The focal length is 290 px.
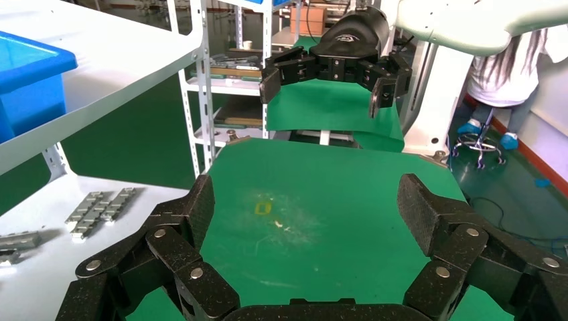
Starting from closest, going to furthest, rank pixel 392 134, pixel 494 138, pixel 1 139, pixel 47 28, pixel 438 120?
pixel 1 139, pixel 47 28, pixel 392 134, pixel 438 120, pixel 494 138

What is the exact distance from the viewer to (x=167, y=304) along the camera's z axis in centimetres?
40.6

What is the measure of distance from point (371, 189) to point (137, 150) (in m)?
1.95

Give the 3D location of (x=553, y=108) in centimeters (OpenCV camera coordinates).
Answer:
(197.4, -40.9, 212.2)

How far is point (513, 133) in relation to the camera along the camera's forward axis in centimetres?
244.0

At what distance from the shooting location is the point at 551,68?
214.3 cm

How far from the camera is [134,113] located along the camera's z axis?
2631 millimetres

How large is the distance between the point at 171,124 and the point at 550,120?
2.96 m

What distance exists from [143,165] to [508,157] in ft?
9.46

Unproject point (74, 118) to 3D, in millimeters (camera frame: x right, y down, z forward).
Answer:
(-219, -48, 301)

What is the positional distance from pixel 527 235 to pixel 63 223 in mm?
2221

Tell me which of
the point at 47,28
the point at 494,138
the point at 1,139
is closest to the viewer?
the point at 1,139

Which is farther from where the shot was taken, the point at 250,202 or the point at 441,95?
the point at 441,95

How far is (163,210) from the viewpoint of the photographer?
0.12m

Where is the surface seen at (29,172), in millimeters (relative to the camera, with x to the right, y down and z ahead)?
(-1673, 57, 1895)

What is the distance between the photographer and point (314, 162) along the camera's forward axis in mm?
733

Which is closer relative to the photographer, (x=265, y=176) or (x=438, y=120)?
(x=265, y=176)

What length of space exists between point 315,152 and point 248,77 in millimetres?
983

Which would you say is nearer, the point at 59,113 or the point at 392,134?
the point at 59,113

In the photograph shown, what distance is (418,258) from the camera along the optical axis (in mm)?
503

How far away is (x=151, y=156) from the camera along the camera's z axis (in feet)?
6.80

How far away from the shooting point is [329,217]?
574mm

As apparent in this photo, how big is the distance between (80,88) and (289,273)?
39.8 centimetres
